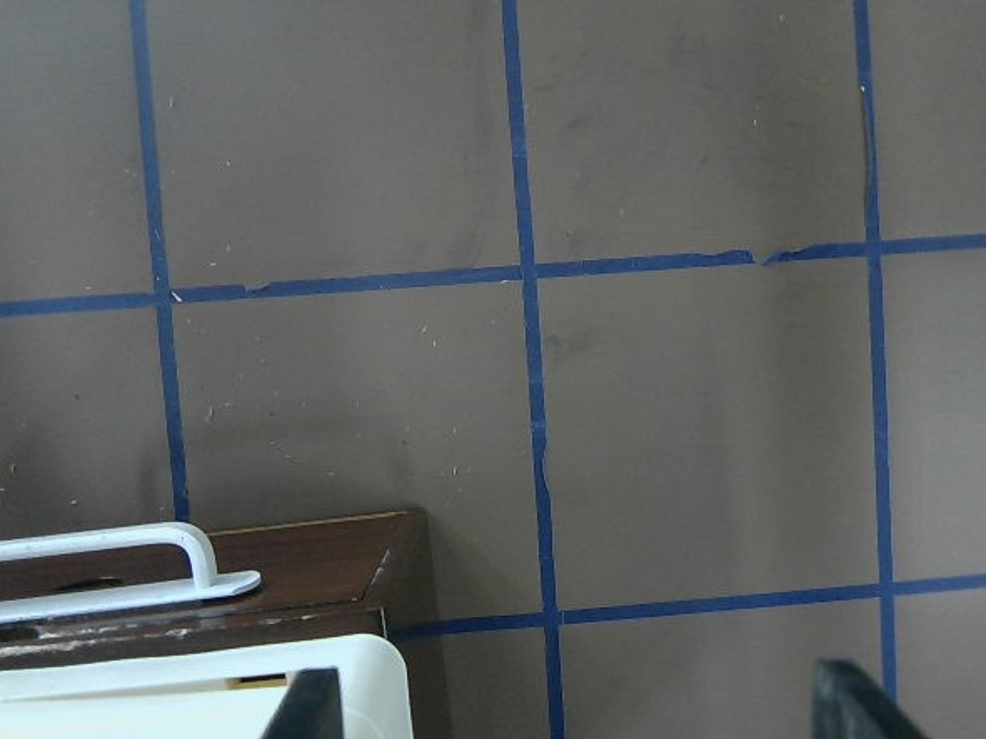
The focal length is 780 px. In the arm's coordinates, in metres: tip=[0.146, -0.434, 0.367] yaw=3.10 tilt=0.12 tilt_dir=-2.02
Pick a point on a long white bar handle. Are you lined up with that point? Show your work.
Long white bar handle: pixel (204, 584)
Spot straight below the gripper: (512, 489)
Offset right in the image ≈ -0.148 m
Offset up in the image ≈ -0.020 m
Image right, in the arm's axes = (cos(yaw), sin(yaw)) = (cos(3.10), sin(3.10)) = (-0.999, 0.042)
Image up, in the arm's axes = (-sin(yaw), cos(yaw)) = (-0.042, -0.999)
Move = offset right * image right + offset up * image up = -0.148 * (-0.999, 0.042) + (-0.020) * (-0.042, -0.999) = (0.149, 0.014) m
Target = tip + move = (0.146, -0.434) + (0.149, 0.014) = (0.295, -0.420) m
Distance to move = sqrt(0.149^2 + 0.014^2) = 0.150 m
Lined up (within 0.02 m)? 0.150 >= 0.02, so no
